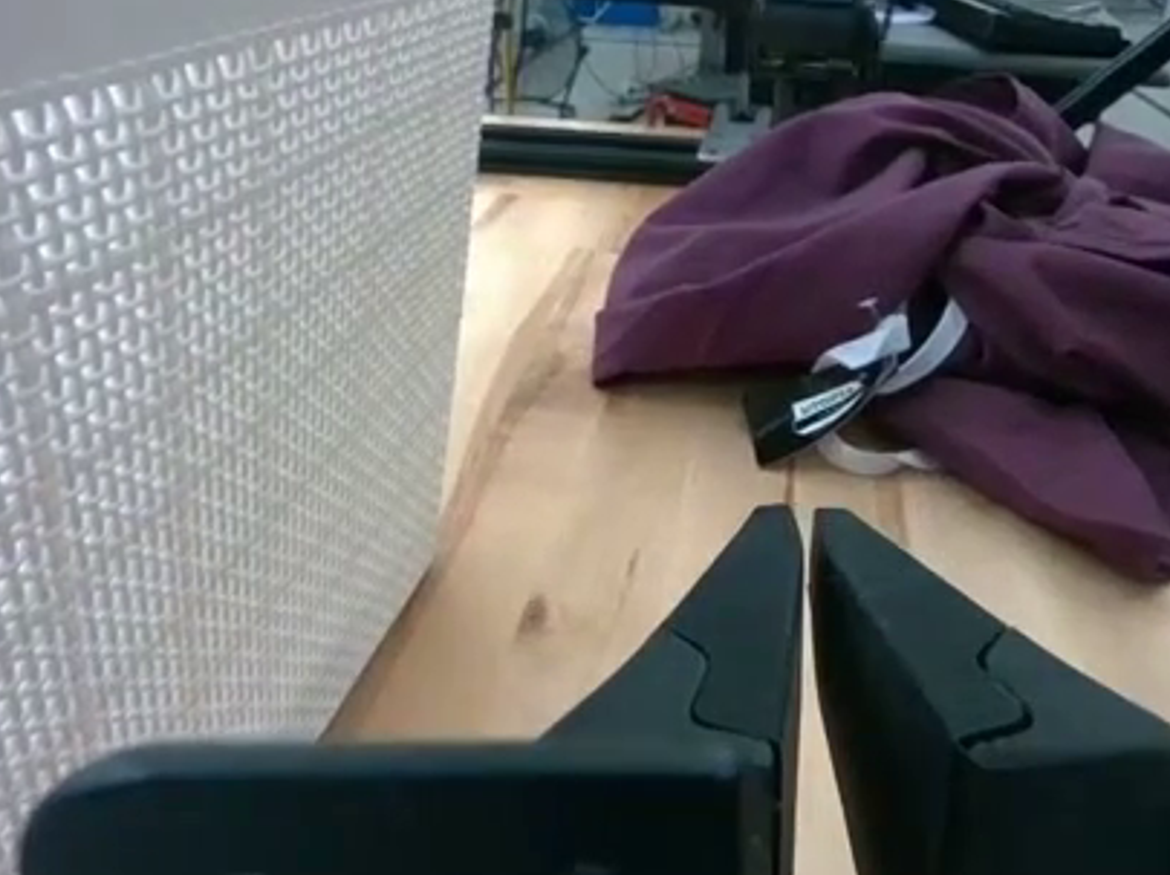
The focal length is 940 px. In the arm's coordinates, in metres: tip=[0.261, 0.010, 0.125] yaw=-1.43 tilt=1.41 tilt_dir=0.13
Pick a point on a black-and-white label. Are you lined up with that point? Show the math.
Black-and-white label: at (845, 391)
Spot straight below the gripper: below the image
Offset right in the image ≈ 0.053 m
Offset up in the image ≈ 0.290 m
Image right, in the arm's axes = (cos(yaw), sin(yaw)) = (cos(-1.43), sin(-1.43)) = (0.140, -0.990)
Image up, in the arm's axes = (-sin(yaw), cos(yaw)) = (0.990, 0.140)
Move = offset right × image right + offset up × image up = 0.053 × (0.140, -0.990) + 0.290 × (0.990, 0.140) = (0.295, -0.012) m
New position = tip + move = (0.261, 0.010) + (0.295, -0.012) = (0.556, -0.002) m
Distance to move = √(0.295² + (-0.012)²) = 0.295 m
Lined up (within 0.02 m)? 0.295 ≥ 0.02, so no
